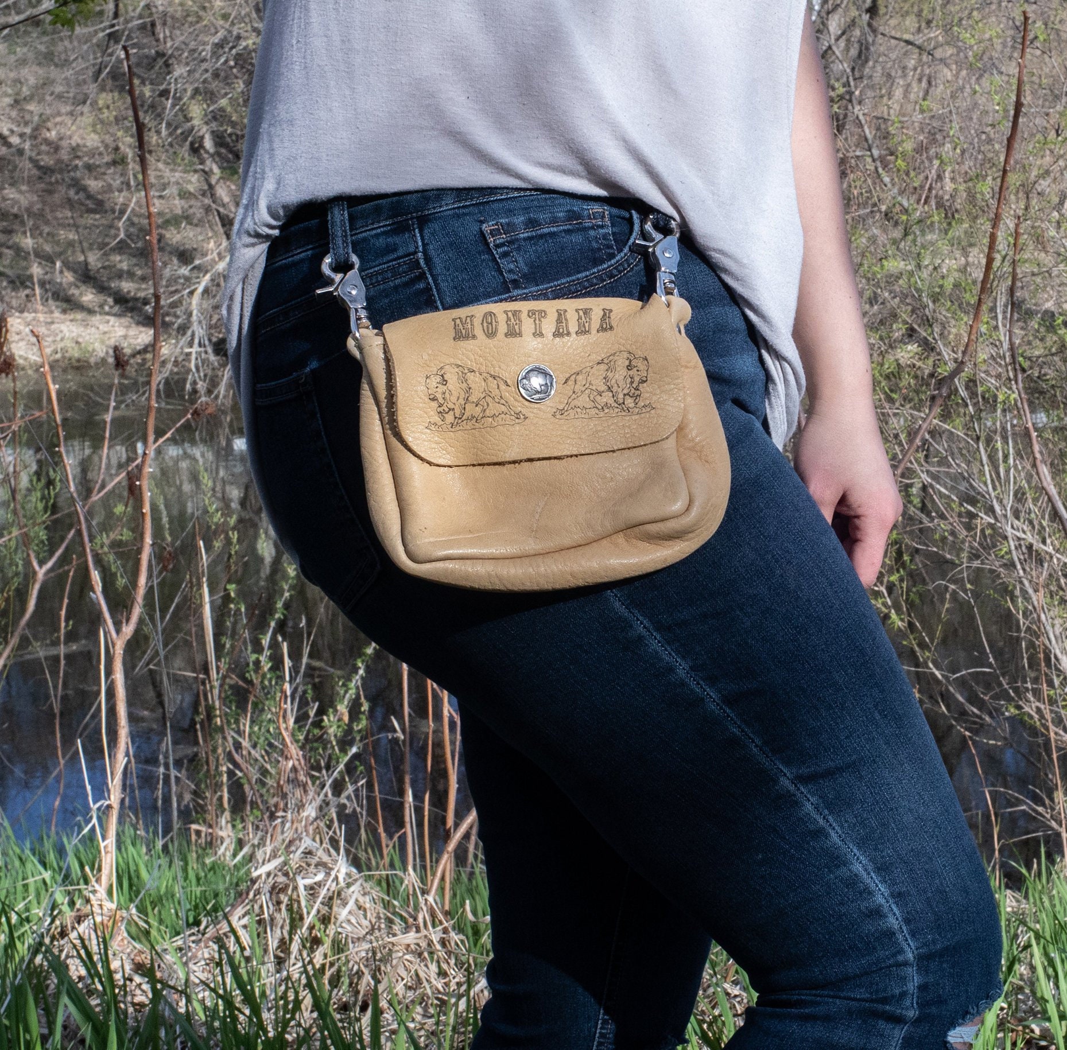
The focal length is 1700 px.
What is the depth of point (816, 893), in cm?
88.3
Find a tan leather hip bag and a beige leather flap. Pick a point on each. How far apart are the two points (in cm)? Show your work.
Tan leather hip bag: pixel (537, 435), depth ≈ 90.5 cm
Beige leather flap: pixel (539, 360), depth ≈ 90.6 cm
Gap across the image ≈ 4.1 cm
Depth gap = 90.6 − 90.5 = 0.1 cm
Straight-line distance = √(gap across the image² + depth gap²) = √(4.1² + 0.1²) = 4.1 cm
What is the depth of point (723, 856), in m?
0.896
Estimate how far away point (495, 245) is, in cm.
92.2
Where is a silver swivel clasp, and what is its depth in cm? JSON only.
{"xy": [662, 251], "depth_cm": 94.1}
